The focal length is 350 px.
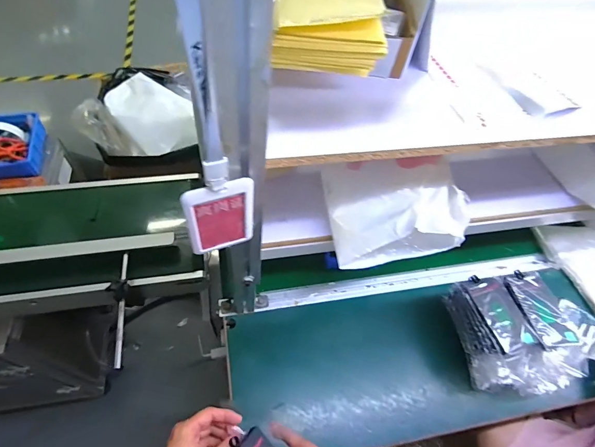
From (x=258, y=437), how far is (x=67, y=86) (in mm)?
2397

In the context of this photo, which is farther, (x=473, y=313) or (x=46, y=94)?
(x=46, y=94)

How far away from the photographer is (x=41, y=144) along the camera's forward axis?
945 millimetres

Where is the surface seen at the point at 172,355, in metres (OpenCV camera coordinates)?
(-0.503, 0.532, 1.388)

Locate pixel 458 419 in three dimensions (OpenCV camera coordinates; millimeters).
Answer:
(338, 412, 747)

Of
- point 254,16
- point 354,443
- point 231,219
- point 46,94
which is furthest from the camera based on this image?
point 46,94

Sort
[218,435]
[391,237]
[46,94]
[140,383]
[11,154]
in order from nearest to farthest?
[218,435] < [391,237] < [11,154] < [140,383] < [46,94]

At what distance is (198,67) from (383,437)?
0.745 m

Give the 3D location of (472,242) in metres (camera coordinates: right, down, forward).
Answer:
(0.467, 0.050, 0.943)

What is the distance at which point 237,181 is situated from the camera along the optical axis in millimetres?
327

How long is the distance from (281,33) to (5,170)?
0.886 m

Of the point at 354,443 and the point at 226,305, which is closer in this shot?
the point at 354,443

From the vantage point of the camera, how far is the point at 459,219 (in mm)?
595

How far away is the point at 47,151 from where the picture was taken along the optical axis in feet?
3.132

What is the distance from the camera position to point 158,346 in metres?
1.367

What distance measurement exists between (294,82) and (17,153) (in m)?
0.845

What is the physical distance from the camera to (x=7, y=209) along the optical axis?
909 mm

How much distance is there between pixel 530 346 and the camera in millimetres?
651

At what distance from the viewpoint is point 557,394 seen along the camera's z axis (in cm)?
72.7

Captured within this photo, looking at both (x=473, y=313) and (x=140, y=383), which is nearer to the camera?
(x=473, y=313)

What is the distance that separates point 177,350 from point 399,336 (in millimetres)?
961

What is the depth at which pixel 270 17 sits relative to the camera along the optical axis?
0.214 m

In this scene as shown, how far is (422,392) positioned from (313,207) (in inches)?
17.20
